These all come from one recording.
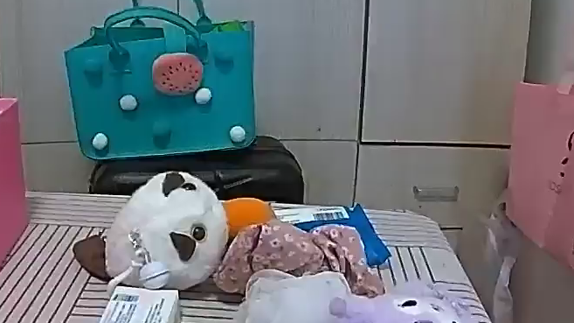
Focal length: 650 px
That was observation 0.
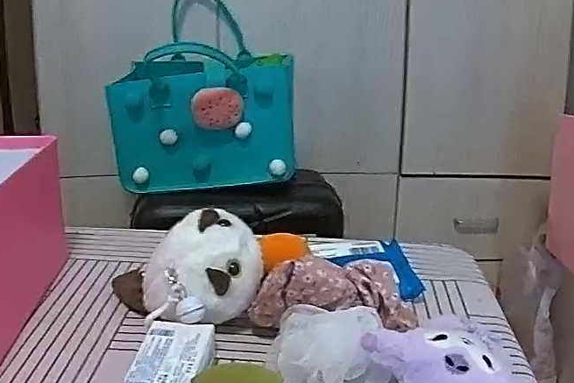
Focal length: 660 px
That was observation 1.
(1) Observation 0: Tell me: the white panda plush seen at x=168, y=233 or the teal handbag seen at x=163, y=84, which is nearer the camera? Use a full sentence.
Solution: Of the teal handbag seen at x=163, y=84 and the white panda plush seen at x=168, y=233, the one nearer the lens is the white panda plush.
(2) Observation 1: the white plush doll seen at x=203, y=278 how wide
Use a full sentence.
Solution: The true width of the white plush doll seen at x=203, y=278 is 8.0 cm.
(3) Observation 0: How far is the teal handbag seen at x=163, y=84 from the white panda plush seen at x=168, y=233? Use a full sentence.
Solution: The segment joining the teal handbag seen at x=163, y=84 and the white panda plush seen at x=168, y=233 has a length of 64.8 cm.
